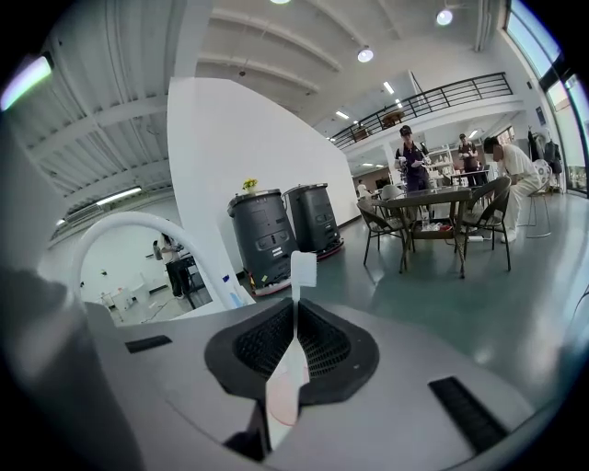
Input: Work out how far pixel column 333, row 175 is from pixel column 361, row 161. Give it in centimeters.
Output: Around 396.2 centimeters, point to point.
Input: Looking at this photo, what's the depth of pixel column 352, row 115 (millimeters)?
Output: About 6082 millimeters from the camera.
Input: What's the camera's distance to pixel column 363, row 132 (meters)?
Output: Approximately 4.571 meters.
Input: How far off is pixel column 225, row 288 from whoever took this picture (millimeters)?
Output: Estimated at 147 millimeters.
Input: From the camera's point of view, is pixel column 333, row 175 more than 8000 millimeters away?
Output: no
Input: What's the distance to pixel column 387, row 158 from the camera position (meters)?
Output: Around 3.931 meters.
